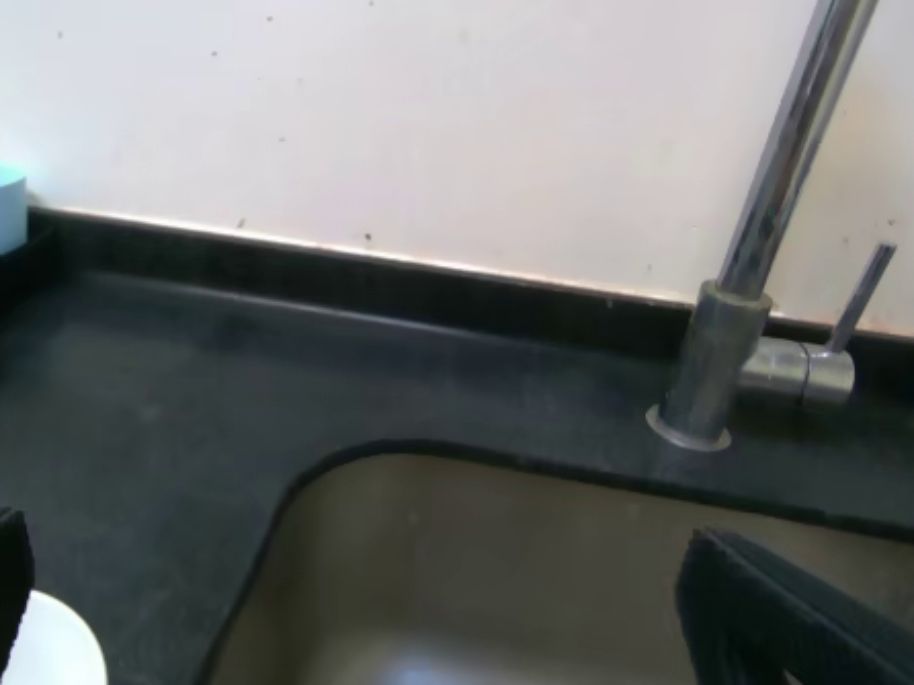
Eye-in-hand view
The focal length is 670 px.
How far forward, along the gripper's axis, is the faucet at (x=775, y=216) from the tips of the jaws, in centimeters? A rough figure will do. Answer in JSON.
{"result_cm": 26}

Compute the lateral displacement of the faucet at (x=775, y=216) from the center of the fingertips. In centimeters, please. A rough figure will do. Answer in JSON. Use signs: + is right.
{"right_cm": 21}

